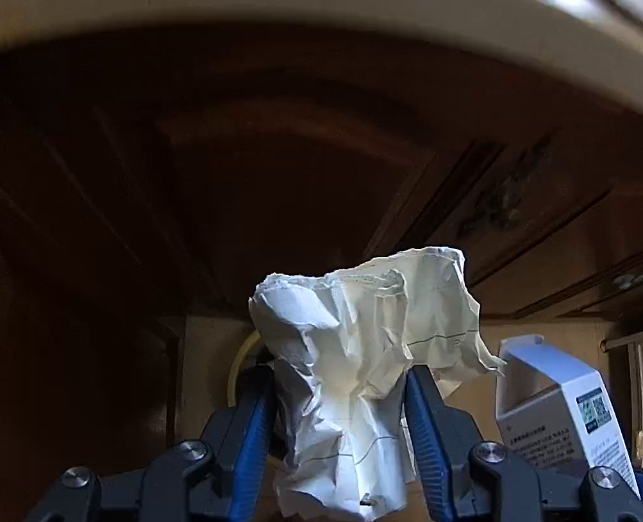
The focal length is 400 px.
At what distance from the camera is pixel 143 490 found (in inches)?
2.42

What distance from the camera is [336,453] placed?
0.306 ft

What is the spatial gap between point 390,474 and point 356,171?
0.23 meters

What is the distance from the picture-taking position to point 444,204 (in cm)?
32.6

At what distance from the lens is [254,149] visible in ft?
0.89

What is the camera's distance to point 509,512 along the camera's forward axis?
5.4 cm

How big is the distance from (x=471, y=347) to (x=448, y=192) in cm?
19.2

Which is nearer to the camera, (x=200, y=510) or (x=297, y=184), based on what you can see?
(x=200, y=510)

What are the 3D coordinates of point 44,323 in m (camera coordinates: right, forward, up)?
(-0.211, 0.244, -0.045)

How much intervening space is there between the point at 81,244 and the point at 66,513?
0.31 metres

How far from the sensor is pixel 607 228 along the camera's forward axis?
0.36m

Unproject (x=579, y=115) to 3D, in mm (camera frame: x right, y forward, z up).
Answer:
(159, 195, 92)

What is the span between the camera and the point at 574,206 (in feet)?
1.04

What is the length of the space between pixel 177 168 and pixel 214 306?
48.4cm

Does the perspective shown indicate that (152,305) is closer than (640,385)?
Yes

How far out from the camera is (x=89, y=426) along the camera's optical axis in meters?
0.32

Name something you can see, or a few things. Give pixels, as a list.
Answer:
- crumpled white paper wad [362,357]
